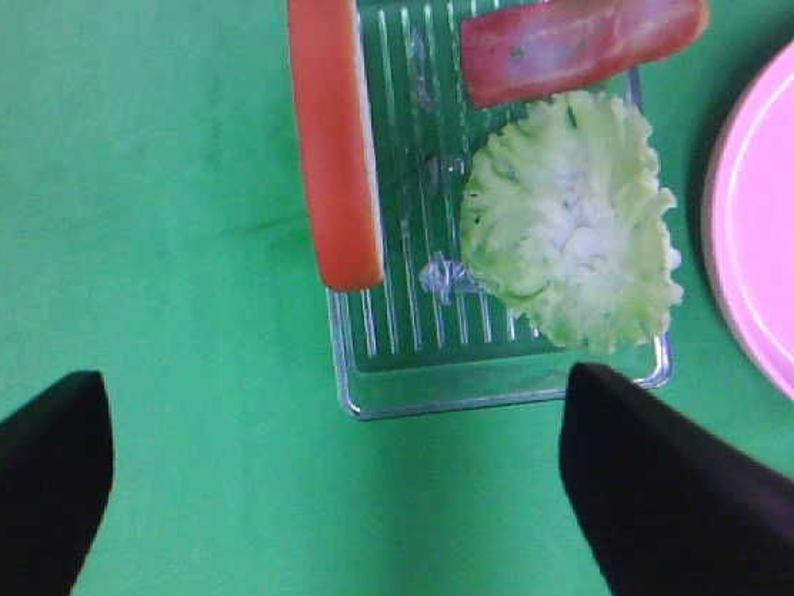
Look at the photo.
Prompt: In the picture, does the bacon strip sit to the left or to the right of the jaws of the gripper?
Response: right

Prompt: The lettuce is fixed in place; which horizontal direction should the plate at pixel (747,227) be shifted to reach it?
Response: left

Prompt: Compared to the plate at pixel (747,227), which way vertically is the bacon strip in the image, down or up?
Response: up

